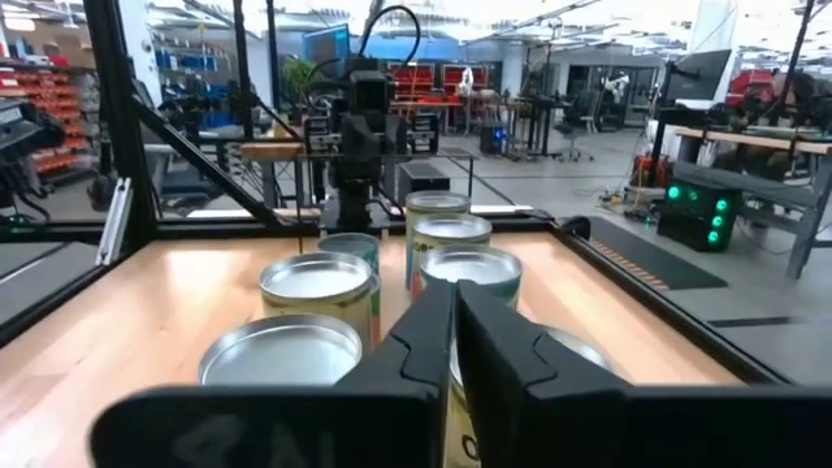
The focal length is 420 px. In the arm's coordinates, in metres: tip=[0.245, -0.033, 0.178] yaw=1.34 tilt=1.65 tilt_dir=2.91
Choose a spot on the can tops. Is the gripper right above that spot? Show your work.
Can tops: pixel (319, 280)
Going straight down, the gripper lands: below the image
Gap right in the image ~ -0.068 m
Gap up in the image ~ 0.138 m
Image right, in the arm's axes = (cos(yaw), sin(yaw)) = (cos(1.34), sin(1.34)) = (0.229, 0.973)
Image up, in the arm's axes = (-sin(yaw), cos(yaw)) = (-0.973, 0.229)
Move = gap right * image right + gap up * image up = -0.068 * (0.229, 0.973) + 0.138 * (-0.973, 0.229) = (-0.150, -0.035) m
Target = tip + move = (0.245, -0.033) + (-0.150, -0.035) = (0.095, -0.068) m
Distance to move = sqrt((-0.150)**2 + (-0.035)**2) = 0.154 m
Lined up (within 0.02 m)? 0.154 >= 0.02, so no
